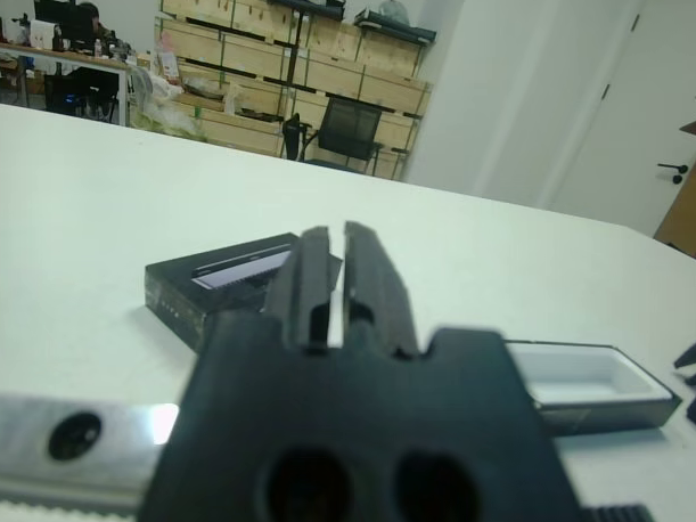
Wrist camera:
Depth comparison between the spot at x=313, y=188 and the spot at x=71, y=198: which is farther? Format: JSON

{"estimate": "spot at x=313, y=188"}

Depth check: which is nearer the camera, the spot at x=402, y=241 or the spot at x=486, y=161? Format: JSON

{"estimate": "spot at x=402, y=241"}

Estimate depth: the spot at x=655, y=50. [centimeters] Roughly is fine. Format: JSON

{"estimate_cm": 241}

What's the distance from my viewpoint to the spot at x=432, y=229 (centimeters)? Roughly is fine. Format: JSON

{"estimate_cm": 46}

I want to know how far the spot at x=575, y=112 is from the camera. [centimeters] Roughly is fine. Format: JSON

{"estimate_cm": 287}

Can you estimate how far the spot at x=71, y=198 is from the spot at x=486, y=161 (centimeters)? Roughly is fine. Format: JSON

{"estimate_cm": 321}

